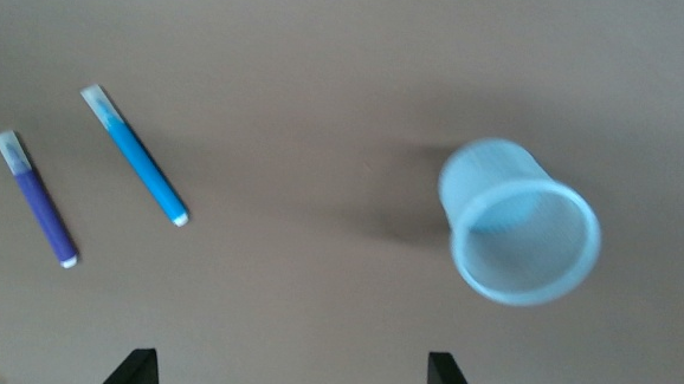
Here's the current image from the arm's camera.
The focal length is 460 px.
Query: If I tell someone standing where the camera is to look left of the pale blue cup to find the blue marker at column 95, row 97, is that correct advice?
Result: yes
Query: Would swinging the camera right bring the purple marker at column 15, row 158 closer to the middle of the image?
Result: no
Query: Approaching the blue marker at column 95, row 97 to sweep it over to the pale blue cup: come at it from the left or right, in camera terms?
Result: left
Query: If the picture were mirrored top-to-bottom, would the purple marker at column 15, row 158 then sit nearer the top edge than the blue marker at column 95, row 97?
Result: yes
